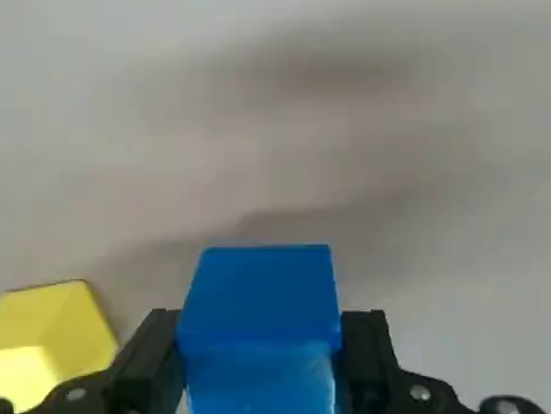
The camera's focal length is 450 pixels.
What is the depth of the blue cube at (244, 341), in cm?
12.2
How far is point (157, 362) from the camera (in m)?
0.110
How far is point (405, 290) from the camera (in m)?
0.238
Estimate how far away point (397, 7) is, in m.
0.179
